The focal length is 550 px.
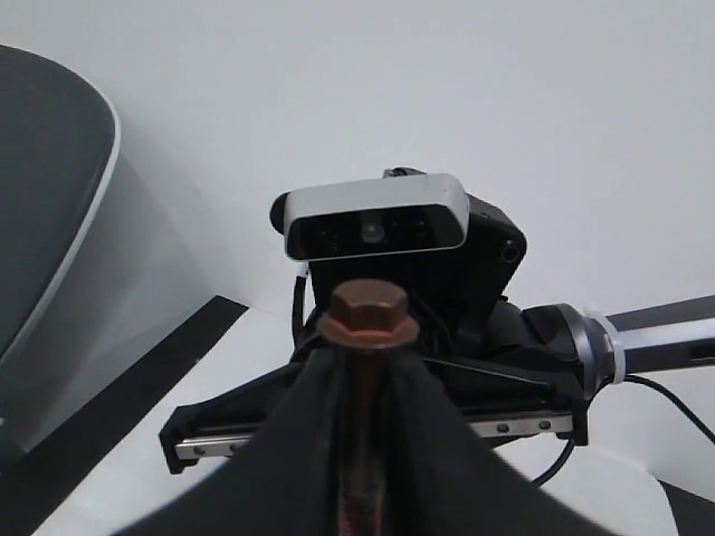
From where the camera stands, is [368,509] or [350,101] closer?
[368,509]

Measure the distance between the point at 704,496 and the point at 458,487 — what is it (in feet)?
2.622

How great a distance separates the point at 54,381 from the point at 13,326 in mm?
397

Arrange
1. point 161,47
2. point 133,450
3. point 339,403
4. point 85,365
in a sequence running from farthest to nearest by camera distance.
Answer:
point 85,365 → point 161,47 → point 133,450 → point 339,403

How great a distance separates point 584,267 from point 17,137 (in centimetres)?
62.0

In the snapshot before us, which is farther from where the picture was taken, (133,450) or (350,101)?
(350,101)

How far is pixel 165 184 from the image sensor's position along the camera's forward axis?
0.715 meters

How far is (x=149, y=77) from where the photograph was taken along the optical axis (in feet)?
2.202

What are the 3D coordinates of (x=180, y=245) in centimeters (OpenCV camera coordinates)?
(-23.9, 0.1, 74.2)

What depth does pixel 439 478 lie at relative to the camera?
0.072 metres

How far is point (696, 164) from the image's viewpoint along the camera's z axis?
555 mm

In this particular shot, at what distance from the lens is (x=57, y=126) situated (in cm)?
57.1

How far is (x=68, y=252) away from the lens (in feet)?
1.700

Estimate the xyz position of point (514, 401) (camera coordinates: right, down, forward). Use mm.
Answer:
(57, 58, 203)

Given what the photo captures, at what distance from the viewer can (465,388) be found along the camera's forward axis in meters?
0.199

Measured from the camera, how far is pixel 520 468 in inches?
25.03

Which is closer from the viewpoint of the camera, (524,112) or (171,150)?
(524,112)

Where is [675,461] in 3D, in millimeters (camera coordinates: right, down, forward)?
(389, 267, 682)

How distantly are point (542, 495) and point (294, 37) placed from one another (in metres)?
0.612

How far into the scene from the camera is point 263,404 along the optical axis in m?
0.213

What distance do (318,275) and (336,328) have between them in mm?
119

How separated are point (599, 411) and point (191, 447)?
0.603 m

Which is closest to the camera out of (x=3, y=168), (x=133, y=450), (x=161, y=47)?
(x=133, y=450)
